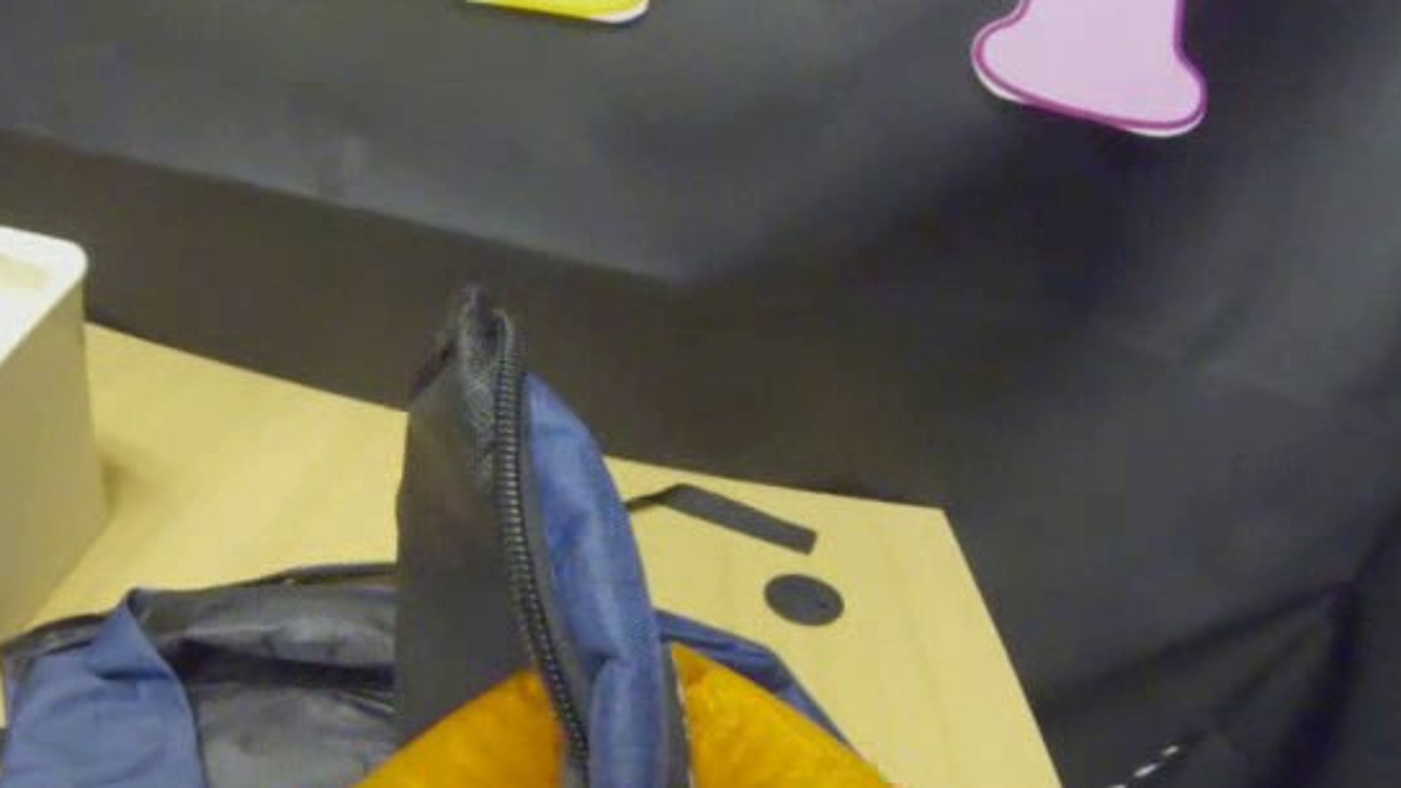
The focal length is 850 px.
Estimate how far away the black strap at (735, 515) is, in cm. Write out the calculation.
True size ≈ 13.3 cm
Edges: (650, 494), (817, 537)
Size in the image = √((817 - 650)² + (537 - 494)²) = 172 px
Depth = focal length · true size / size in the image = 850 · 13.3 / 172 = 65.7 cm
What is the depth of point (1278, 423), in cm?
50.0
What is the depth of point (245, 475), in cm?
55.4
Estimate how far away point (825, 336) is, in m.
0.58
